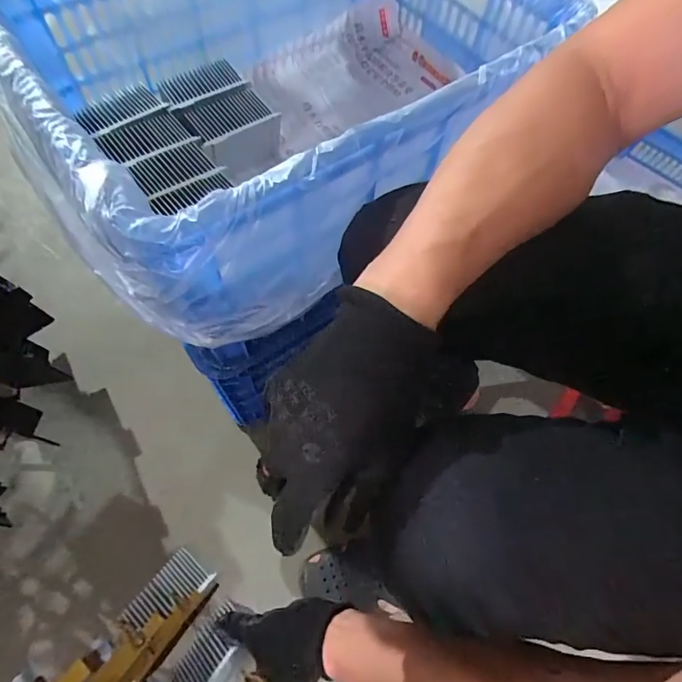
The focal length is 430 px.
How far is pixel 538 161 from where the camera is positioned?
25.3 cm

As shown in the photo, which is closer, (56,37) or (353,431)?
(353,431)

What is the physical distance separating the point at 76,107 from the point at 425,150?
0.375 meters

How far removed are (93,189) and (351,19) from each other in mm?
516

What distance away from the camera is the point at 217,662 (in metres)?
0.479

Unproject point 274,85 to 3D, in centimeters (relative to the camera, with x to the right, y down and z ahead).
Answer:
(-9.1, -35.0, 56.2)

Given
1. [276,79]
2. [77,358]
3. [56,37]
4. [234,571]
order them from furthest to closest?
1. [77,358]
2. [234,571]
3. [276,79]
4. [56,37]

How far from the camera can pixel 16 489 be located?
668 millimetres

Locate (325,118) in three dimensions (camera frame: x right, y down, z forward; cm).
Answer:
(-2.2, -31.6, 58.6)

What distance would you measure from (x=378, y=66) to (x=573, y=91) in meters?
0.438

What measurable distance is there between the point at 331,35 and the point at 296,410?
57.9 centimetres

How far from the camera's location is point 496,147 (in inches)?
10.16

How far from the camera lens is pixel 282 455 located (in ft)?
0.767

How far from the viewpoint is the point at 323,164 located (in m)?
0.293

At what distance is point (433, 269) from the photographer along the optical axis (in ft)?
0.754

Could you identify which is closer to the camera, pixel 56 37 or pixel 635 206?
pixel 635 206

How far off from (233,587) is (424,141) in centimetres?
64.3

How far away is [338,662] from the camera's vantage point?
0.379 metres

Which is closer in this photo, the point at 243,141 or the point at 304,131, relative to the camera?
the point at 243,141

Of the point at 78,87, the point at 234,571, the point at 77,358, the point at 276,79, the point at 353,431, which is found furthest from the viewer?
the point at 77,358

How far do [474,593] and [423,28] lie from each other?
24.48 inches

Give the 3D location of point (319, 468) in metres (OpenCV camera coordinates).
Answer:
(-0.011, 0.066, 0.227)

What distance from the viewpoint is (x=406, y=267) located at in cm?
23.2
